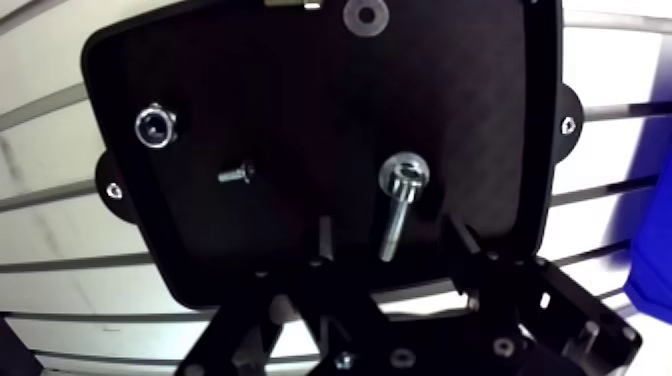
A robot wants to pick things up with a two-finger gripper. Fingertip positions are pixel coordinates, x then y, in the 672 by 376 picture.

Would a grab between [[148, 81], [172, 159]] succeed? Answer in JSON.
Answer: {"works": true}

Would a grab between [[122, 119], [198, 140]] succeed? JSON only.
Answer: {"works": false, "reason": "blocked"}

